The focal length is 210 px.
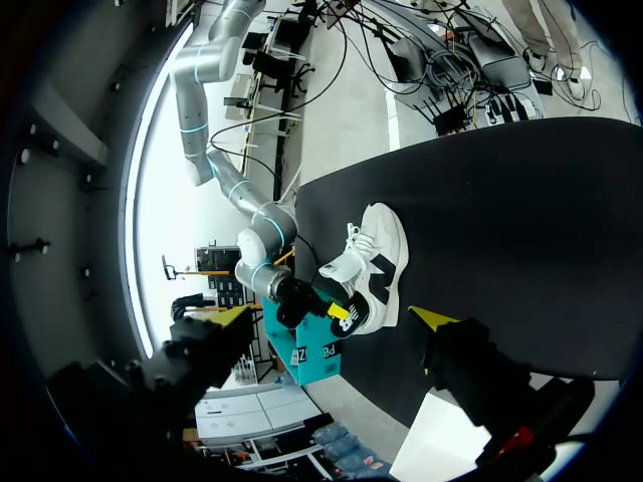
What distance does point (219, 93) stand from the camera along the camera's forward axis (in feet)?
9.09

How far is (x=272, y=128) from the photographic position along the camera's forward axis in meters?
3.37

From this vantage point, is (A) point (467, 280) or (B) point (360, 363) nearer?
(A) point (467, 280)

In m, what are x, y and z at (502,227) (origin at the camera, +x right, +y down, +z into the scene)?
(0.277, -0.014, 0.247)

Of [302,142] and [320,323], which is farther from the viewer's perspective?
[302,142]

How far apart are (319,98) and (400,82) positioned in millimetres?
1872

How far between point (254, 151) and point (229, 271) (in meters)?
2.07

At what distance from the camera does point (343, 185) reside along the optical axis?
630 mm

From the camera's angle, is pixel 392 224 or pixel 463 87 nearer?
pixel 392 224

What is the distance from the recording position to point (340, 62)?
1927mm

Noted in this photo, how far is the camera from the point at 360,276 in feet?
1.36

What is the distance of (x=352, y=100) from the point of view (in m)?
1.79

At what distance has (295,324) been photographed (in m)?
0.46

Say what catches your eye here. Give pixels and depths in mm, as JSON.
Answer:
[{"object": "shoe", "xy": [371, 265], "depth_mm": 412}]

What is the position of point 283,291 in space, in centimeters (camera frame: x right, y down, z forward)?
(-10.2, 13.3, 48.8)

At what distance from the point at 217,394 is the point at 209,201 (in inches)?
123.47

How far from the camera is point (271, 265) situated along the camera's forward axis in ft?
1.84

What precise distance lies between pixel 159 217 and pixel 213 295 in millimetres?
1504
